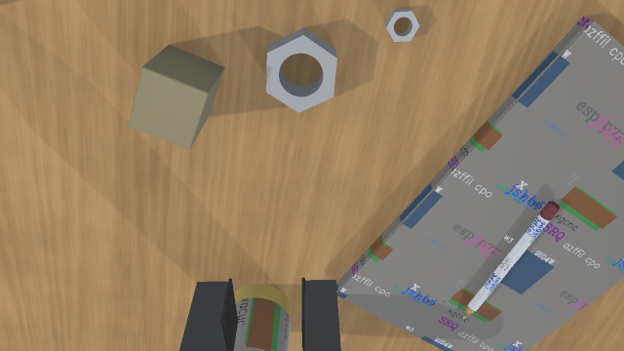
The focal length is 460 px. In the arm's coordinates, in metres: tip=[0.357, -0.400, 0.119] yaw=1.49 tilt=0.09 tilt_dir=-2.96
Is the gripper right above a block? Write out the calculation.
Block: pixel (175, 96)
Spot straight below the gripper: (294, 105)
Gap right in the image ≈ -0.058 m
Gap up in the image ≈ 0.023 m
Image right, in the arm's axes = (cos(yaw), sin(yaw)) = (cos(1.49), sin(1.49)) = (0.081, 0.997)
Image up, in the arm's axes = (-sin(yaw), cos(yaw)) = (-0.997, 0.081)
Move = gap right × image right + gap up × image up = -0.058 × (0.081, 0.997) + 0.023 × (-0.997, 0.081) = (-0.028, -0.056) m
Goal = tip + move = (0.357, -0.400) + (-0.028, -0.056) = (0.329, -0.456) m
Distance to move = √((-0.028)² + (-0.056)²) = 0.063 m
Lined up (within 0.02 m)? 0.063 ≥ 0.02, so no
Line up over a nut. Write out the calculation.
Nut: pixel (297, 92)
Spot straight below the gripper: (294, 105)
Gap right in the image ≈ 0.003 m
Gap up in the image ≈ 0.013 m
Image right, in the arm's axes = (cos(yaw), sin(yaw)) = (cos(1.49), sin(1.49)) = (0.081, 0.997)
Image up, in the arm's axes = (-sin(yaw), cos(yaw)) = (-0.997, 0.081)
Move = gap right × image right + gap up × image up = 0.003 × (0.081, 0.997) + 0.013 × (-0.997, 0.081) = (-0.013, 0.004) m
Goal = tip + move = (0.357, -0.400) + (-0.013, 0.004) = (0.344, -0.396) m
Distance to move = √((-0.013)² + 0.004²) = 0.014 m
Lined up before moving (within 0.02 m)? 0.014 < 0.02, so yes
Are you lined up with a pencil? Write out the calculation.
Pencil: pixel (513, 256)
Spot straight below the gripper: (294, 105)
Gap right in the image ≈ 0.150 m
Gap up in the image ≈ -0.106 m
Image right, in the arm's axes = (cos(yaw), sin(yaw)) = (cos(1.49), sin(1.49)) = (0.081, 0.997)
Image up, in the arm's axes = (-sin(yaw), cos(yaw)) = (-0.997, 0.081)
Move = gap right × image right + gap up × image up = 0.150 × (0.081, 0.997) + (-0.106) × (-0.997, 0.081) = (0.118, 0.141) m
Goal = tip + move = (0.357, -0.400) + (0.118, 0.141) = (0.475, -0.259) m
Distance to move = √(0.118² + 0.141²) = 0.184 m
Lined up (within 0.02 m)? 0.184 ≥ 0.02, so no
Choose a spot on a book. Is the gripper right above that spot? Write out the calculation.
Book: pixel (498, 203)
Spot straight below the gripper: (294, 105)
Gap right in the image ≈ 0.136 m
Gap up in the image ≈ -0.066 m
Image right, in the arm's axes = (cos(yaw), sin(yaw)) = (cos(1.49), sin(1.49)) = (0.081, 0.997)
Image up, in the arm's axes = (-sin(yaw), cos(yaw)) = (-0.997, 0.081)
Move = gap right × image right + gap up × image up = 0.136 × (0.081, 0.997) + (-0.066) × (-0.997, 0.081) = (0.077, 0.130) m
Goal = tip + move = (0.357, -0.400) + (0.077, 0.130) = (0.434, -0.270) m
Distance to move = √(0.077² + 0.130²) = 0.151 m
Lined up (within 0.02 m)? 0.151 ≥ 0.02, so no
